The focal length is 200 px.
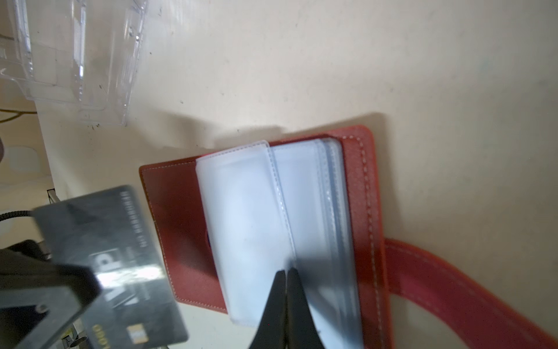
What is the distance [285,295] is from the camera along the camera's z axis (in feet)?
0.254

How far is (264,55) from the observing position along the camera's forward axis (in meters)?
0.082

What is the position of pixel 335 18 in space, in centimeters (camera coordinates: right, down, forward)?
(1.8, -4.8, 6.7)

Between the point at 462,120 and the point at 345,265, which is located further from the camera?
the point at 345,265

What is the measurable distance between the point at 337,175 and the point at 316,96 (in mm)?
30

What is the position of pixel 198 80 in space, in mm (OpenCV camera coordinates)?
(-45, -46, 105)

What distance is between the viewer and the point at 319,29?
2.74 inches

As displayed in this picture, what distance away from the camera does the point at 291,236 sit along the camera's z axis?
91 millimetres

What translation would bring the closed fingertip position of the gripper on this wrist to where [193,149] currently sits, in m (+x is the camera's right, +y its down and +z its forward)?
(-0.056, -0.063, 0.025)

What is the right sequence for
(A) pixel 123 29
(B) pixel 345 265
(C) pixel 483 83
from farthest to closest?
1. (A) pixel 123 29
2. (B) pixel 345 265
3. (C) pixel 483 83

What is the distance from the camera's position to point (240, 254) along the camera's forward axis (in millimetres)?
110

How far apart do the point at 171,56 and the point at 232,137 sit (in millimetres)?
62

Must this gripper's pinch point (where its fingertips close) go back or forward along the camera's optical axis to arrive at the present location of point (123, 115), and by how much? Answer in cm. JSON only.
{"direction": "forward", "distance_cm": 6.4}

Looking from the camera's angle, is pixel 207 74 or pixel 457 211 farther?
pixel 207 74

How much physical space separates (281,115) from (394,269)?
0.238ft

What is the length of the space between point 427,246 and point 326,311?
5.2 cm

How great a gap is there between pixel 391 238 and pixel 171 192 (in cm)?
12.7

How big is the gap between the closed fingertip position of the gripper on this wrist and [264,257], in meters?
0.015

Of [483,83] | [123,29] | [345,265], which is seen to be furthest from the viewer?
[123,29]

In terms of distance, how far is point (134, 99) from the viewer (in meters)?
0.146

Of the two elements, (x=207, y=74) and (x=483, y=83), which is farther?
(x=207, y=74)

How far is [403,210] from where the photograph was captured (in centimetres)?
7.0

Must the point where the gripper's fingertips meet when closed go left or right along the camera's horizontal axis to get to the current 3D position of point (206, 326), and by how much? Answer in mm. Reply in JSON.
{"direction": "left", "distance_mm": 62}

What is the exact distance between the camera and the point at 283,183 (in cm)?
8.5

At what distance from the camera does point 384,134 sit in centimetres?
6.7

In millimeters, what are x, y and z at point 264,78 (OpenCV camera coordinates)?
(-8, -37, 84)

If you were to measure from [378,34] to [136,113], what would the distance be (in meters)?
0.165
